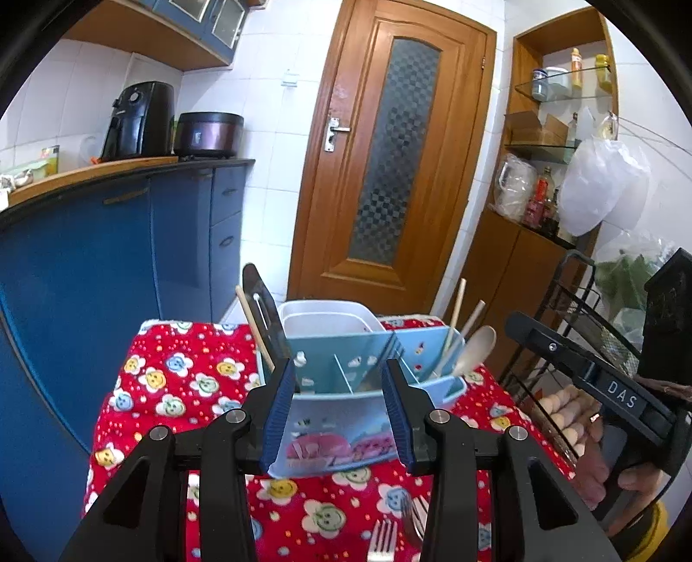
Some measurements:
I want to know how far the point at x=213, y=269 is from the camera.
105.9 centimetres
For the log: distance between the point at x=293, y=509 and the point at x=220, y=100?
155.6 centimetres
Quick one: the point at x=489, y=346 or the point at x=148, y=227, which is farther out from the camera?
The point at x=148, y=227
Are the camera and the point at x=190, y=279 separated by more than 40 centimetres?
Yes
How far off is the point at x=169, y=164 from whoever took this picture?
52.8 centimetres
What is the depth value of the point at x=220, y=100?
99.5 centimetres
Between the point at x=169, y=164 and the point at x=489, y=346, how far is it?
77.0 centimetres
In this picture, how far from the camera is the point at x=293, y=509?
17.6 centimetres
